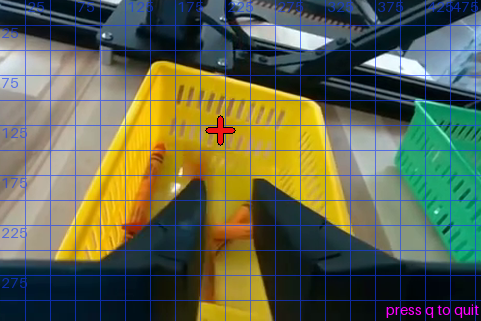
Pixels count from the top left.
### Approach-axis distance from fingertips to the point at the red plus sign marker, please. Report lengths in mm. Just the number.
127

